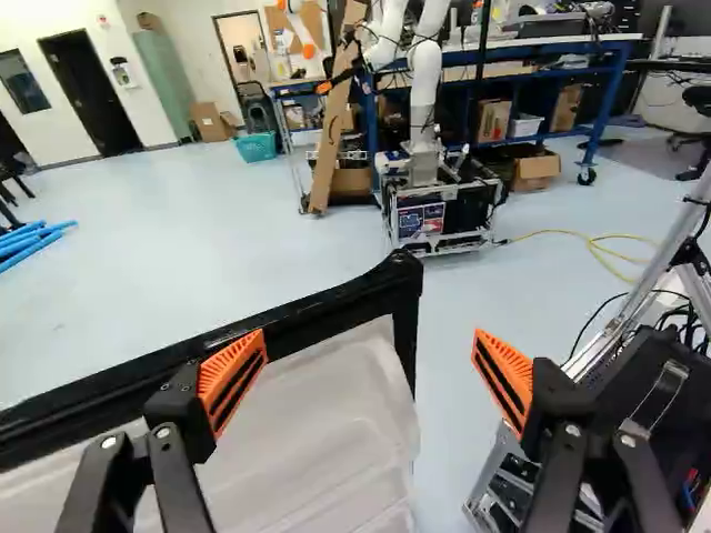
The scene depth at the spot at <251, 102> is 3.68 m.
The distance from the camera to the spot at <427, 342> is 1.11 m.
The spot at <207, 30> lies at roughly 4.66 m from the camera.
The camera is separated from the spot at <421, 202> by 1.35 m.
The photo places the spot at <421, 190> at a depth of 1.30 m.
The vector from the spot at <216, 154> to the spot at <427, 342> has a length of 4.75 m.
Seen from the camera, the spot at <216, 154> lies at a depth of 4.29 m.
